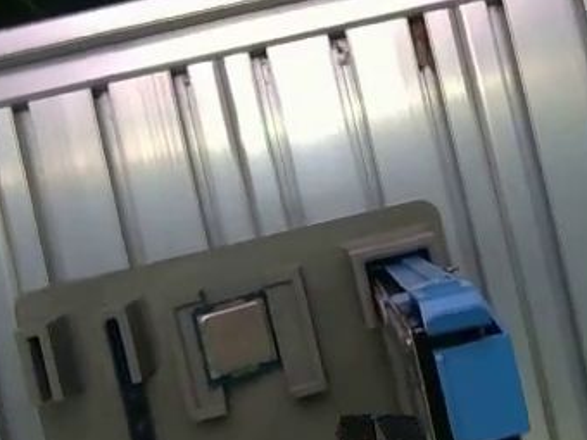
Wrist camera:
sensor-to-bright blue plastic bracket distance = 17.6cm
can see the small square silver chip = 1
